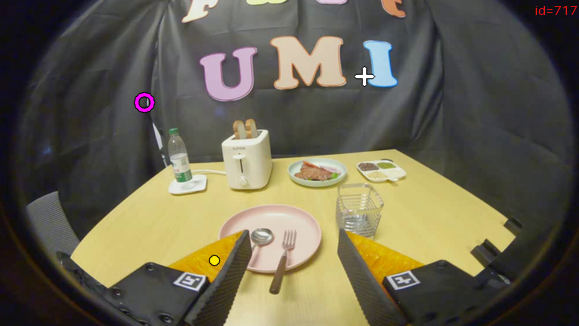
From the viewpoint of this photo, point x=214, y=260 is 9.5 cm away.
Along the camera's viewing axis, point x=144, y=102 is 79.0 cm out.
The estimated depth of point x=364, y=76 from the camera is 81.7 cm.
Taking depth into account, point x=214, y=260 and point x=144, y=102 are 113.9 cm apart.
